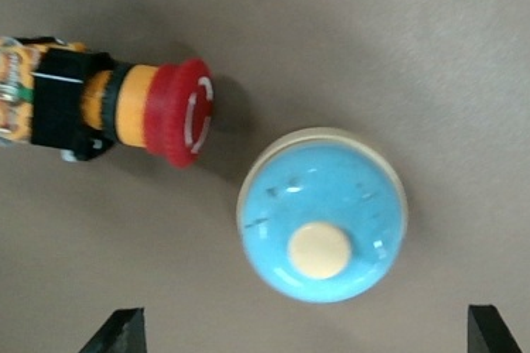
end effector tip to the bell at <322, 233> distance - 2.8 cm
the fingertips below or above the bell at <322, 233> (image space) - below
